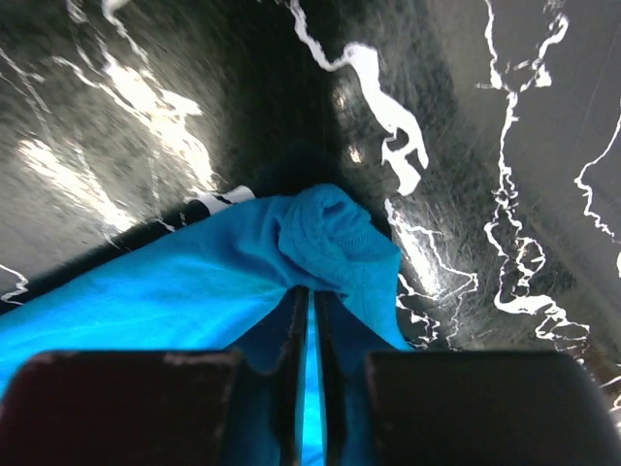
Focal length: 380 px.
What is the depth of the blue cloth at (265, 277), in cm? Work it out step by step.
Real size ≈ 13.4 cm
Edge pixels: (28, 303), (399, 263)
Size in pixels = √((399 − 28)² + (303 − 263)²) = 373 px
Distance from the camera = focal length × real size / size in pixels = 380 × 13.4 / 373 = 13.7 cm
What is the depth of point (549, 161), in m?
0.124
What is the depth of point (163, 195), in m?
0.115
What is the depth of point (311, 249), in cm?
12.2
